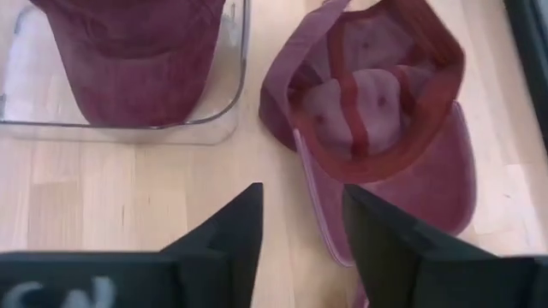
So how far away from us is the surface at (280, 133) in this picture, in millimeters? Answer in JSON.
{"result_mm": 275}
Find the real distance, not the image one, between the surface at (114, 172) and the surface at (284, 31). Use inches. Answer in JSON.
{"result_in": 9.5}
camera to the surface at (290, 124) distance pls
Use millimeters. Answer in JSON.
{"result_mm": 249}
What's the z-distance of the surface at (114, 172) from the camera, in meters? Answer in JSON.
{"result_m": 0.273}
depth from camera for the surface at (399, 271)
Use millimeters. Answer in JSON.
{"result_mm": 66}
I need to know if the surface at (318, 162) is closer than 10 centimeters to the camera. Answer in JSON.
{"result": false}
